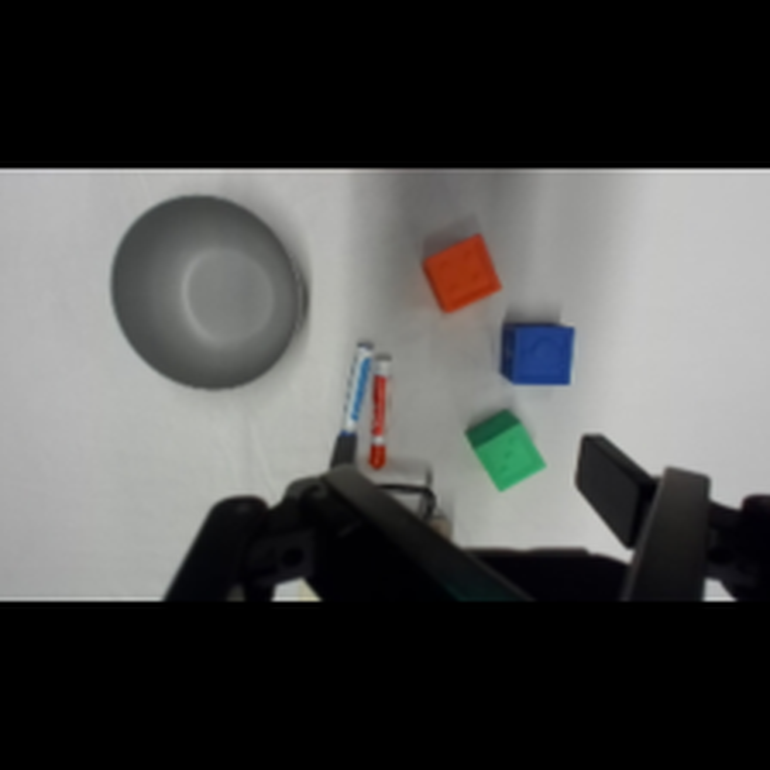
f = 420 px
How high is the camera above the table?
approx. 44.5 cm
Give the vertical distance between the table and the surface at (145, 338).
approx. 4.5 cm
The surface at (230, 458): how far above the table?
approx. 0.0 cm
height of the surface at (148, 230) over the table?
approx. 4.9 cm
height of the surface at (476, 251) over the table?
approx. 4.8 cm
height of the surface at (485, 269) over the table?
approx. 4.9 cm
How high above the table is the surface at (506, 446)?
approx. 5.1 cm
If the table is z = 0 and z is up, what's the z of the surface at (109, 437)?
approx. 0.0 cm
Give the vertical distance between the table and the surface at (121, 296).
approx. 5.4 cm
